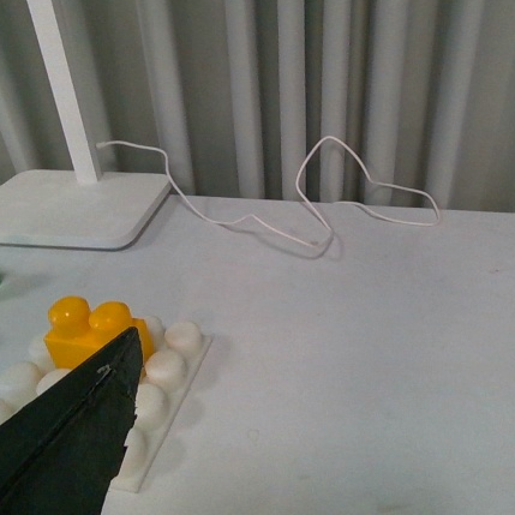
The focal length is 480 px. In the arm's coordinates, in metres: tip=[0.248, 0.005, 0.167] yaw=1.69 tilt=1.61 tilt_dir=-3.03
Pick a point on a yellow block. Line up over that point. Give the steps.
Yellow block: pixel (91, 325)
Where the gripper would land: below the image
Gap right in the image ~ -0.138 m
Gap up in the image ~ 0.166 m
Image right, in the arm's axes = (cos(yaw), sin(yaw)) = (cos(1.69), sin(1.69)) = (-0.119, 0.993)
Image up, in the arm's axes = (-sin(yaw), cos(yaw)) = (-0.993, -0.119)
Move = gap right * image right + gap up * image up = -0.138 * (-0.119, 0.993) + 0.166 * (-0.993, -0.119) = (-0.148, -0.157) m
New position = tip + move = (0.248, 0.005) + (-0.148, -0.157) = (0.100, -0.152) m
Distance to move = sqrt((-0.148)**2 + (-0.157)**2) = 0.216 m
Lined up before moving (within 0.02 m)? 0.216 >= 0.02, so no
